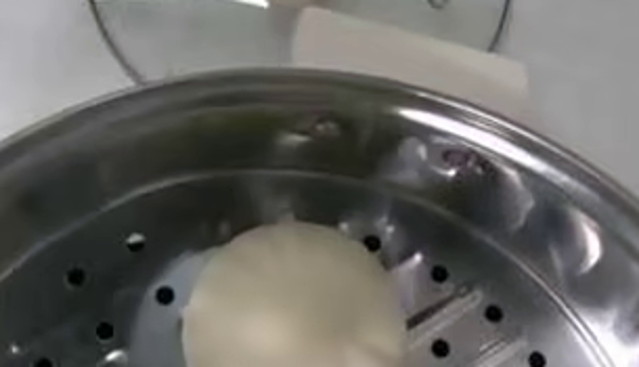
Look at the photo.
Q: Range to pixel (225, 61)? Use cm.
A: 43.7 centimeters
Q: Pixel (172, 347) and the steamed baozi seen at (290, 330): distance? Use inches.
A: 2.2 inches
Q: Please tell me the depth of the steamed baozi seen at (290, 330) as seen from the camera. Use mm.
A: 216 millimeters
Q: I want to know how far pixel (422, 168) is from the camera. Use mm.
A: 240 millimeters
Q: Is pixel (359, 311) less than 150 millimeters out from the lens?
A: no
